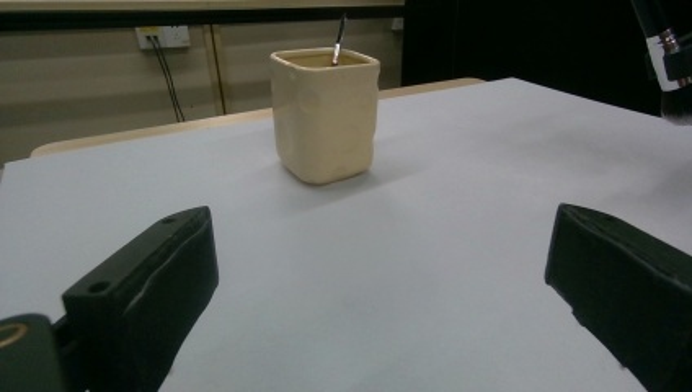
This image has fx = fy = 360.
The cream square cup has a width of 10 cm.
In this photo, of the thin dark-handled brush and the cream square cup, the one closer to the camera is the cream square cup.
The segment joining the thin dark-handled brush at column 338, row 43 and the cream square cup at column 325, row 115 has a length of 10 cm.
